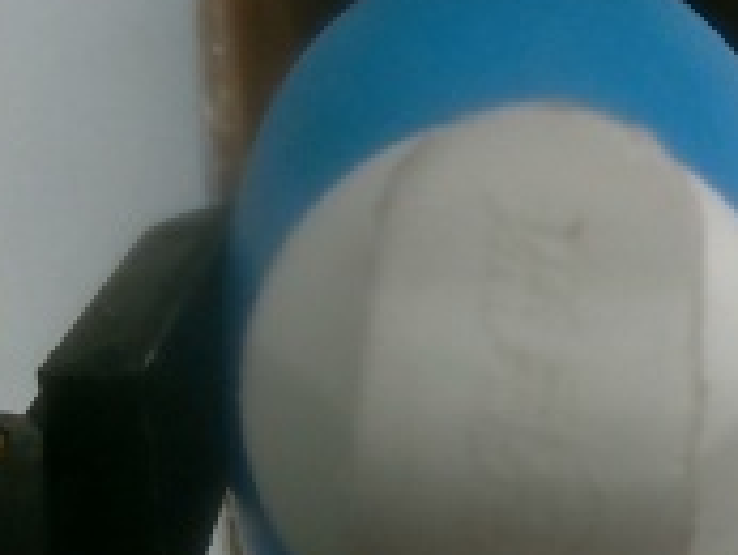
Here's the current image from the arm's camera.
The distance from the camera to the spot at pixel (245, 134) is 5.8 inches.
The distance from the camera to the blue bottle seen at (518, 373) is 2.7 inches.
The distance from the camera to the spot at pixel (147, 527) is 3.1 inches.
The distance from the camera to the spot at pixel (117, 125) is 12.5 inches.
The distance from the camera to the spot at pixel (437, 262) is 2.7 inches.
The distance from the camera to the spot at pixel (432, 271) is 2.7 inches.
